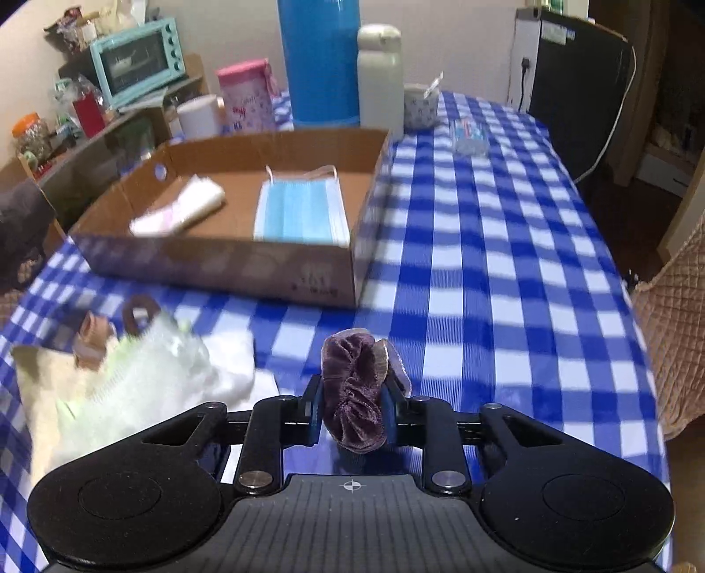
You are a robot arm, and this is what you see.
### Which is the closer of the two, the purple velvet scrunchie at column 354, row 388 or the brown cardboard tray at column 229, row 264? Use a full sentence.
In the depth comparison of the purple velvet scrunchie at column 354, row 388 and the brown cardboard tray at column 229, row 264, the closer one is the purple velvet scrunchie.

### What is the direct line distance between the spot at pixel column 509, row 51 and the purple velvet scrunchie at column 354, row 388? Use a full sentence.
Measured point to point, the spot at pixel column 509, row 51 and the purple velvet scrunchie at column 354, row 388 are 1249 millimeters apart.

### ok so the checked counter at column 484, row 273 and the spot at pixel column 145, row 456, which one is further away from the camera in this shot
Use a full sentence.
Seen from the camera, of the checked counter at column 484, row 273 and the spot at pixel column 145, row 456 the further one is the checked counter at column 484, row 273.

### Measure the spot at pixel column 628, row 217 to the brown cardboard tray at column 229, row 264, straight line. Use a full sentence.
From the spot at pixel column 628, row 217 to the brown cardboard tray at column 229, row 264 it is 2416 millimeters.

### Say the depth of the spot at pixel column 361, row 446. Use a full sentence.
The spot at pixel column 361, row 446 is at a depth of 126 millimeters.

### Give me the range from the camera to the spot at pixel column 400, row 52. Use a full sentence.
The camera is separated from the spot at pixel column 400, row 52 by 358 millimeters.

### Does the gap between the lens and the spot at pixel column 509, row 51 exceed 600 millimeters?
yes

